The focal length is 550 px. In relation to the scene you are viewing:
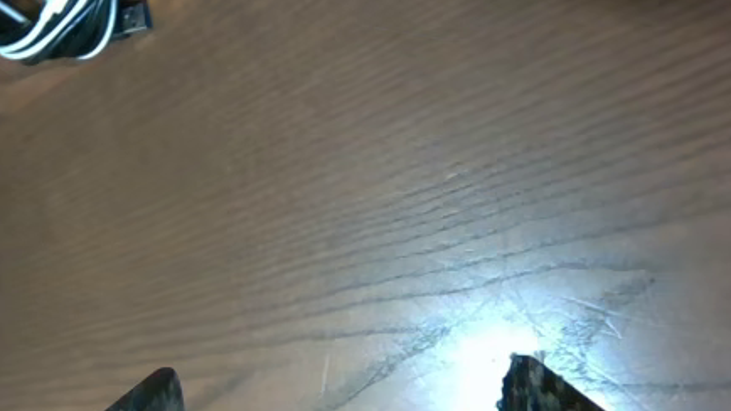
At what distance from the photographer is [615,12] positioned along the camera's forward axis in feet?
0.655

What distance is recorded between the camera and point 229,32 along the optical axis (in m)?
0.246

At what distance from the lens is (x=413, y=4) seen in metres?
0.220

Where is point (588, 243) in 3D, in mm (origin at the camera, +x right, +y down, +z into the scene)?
(87, 15, 219)

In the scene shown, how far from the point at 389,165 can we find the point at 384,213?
0.83 inches

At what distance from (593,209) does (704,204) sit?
3.7 cm

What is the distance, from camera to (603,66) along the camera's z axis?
20.5 cm

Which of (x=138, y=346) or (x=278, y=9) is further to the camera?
(x=138, y=346)

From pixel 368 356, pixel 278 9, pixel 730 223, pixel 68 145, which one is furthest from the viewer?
pixel 68 145

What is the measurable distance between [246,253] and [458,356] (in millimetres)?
112

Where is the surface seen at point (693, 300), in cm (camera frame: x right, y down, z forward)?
(12.3, 3.6, 21.1)

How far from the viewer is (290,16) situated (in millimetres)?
236

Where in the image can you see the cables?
(66,12)

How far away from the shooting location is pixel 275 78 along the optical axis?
244 mm

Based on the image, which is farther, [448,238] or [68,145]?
[68,145]

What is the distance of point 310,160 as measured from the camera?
24.6 cm

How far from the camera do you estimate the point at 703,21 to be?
193 millimetres

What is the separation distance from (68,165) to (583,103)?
25.8cm
